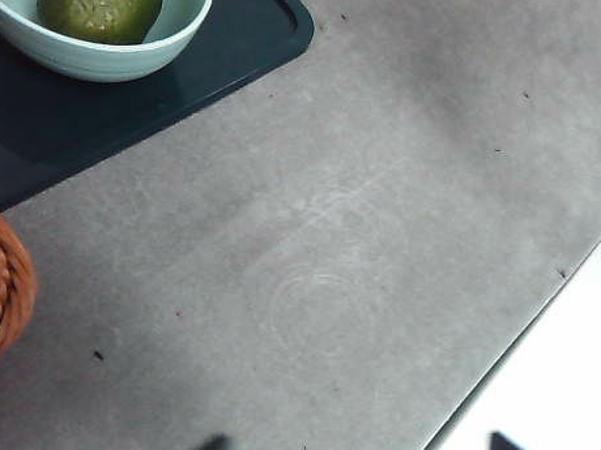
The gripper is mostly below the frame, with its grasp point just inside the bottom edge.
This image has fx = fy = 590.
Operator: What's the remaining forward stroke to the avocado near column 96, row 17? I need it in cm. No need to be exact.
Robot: 24 cm
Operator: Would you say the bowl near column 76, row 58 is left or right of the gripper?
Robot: left
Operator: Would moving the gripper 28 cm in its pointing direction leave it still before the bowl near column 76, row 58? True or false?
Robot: false
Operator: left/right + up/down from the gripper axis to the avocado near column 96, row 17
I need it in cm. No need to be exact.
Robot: left: 14 cm, up: 10 cm
